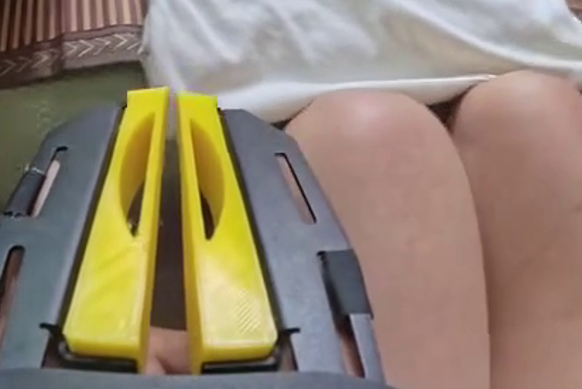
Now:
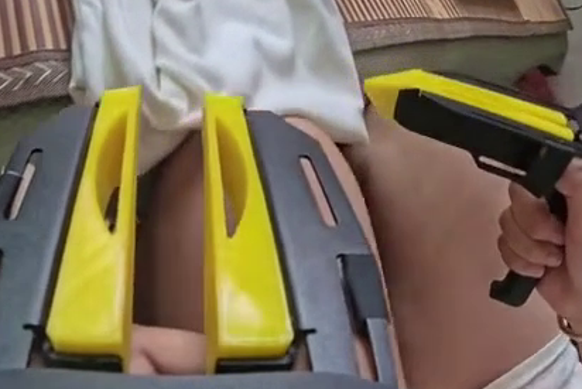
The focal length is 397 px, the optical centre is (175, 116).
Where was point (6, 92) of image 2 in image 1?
[88, 56]
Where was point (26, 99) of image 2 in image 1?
[103, 62]
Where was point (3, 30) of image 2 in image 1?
[90, 8]
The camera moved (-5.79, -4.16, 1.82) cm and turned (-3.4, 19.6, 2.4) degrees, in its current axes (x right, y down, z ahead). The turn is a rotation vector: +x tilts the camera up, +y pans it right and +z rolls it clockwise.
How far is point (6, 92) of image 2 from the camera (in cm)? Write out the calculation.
Match in image 1: (88, 56)
Lens distortion: too large to triangulate
Depth by eye ≈ 23.3 cm
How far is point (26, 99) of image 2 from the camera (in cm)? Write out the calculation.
Match in image 1: (103, 62)
Lens distortion: too large to triangulate
Depth by eye ≈ 23.5 cm
